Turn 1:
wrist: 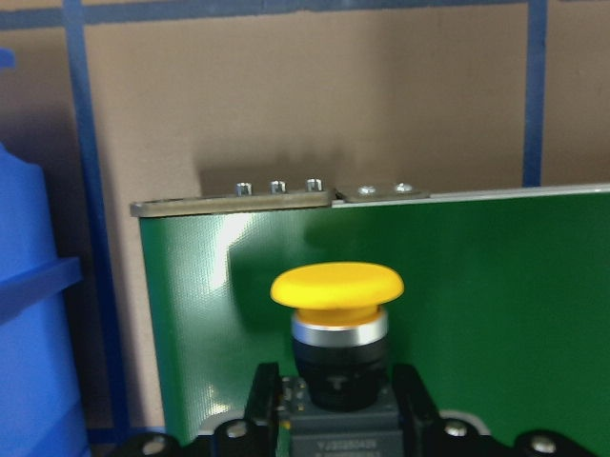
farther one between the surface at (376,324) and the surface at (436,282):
the surface at (436,282)
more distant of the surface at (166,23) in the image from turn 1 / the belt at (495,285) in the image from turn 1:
the surface at (166,23) in the image from turn 1
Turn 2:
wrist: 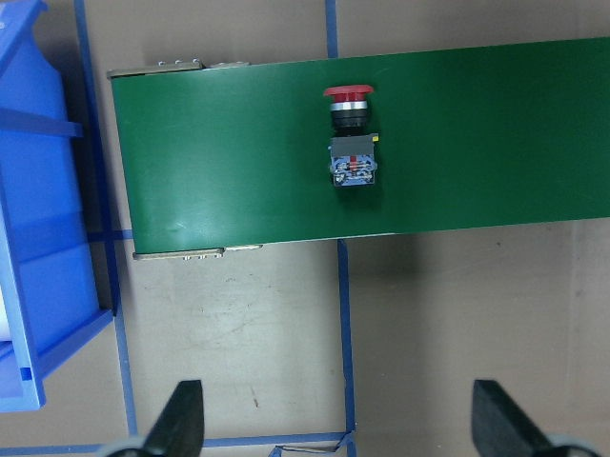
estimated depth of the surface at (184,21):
17 inches
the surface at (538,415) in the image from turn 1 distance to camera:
7 inches
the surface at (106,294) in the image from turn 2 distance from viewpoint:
18 inches
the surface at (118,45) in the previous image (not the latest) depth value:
9 inches
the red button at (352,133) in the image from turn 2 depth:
15 inches
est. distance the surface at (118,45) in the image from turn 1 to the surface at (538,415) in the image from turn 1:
11 inches
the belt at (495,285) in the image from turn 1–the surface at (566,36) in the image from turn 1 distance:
6 inches
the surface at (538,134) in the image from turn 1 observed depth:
9 inches
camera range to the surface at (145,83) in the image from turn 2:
14 inches
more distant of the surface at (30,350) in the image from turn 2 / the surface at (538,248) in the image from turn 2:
the surface at (538,248) in the image from turn 2
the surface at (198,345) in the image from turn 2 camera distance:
19 inches
